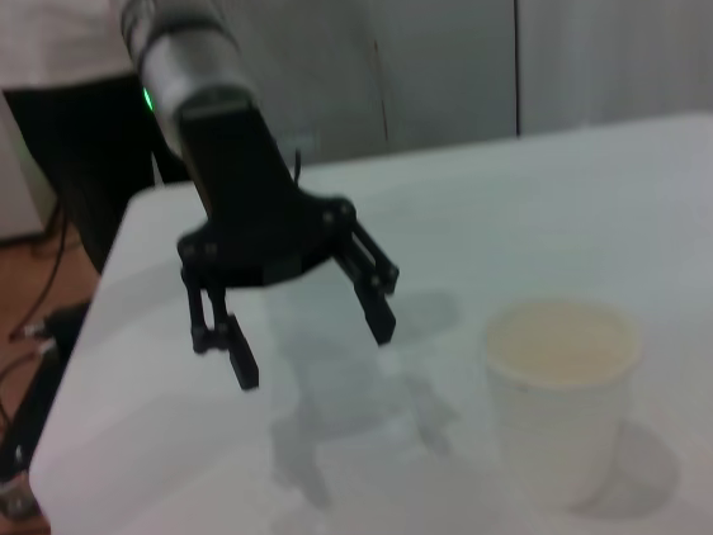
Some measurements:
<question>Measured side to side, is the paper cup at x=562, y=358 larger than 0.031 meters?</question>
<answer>yes</answer>
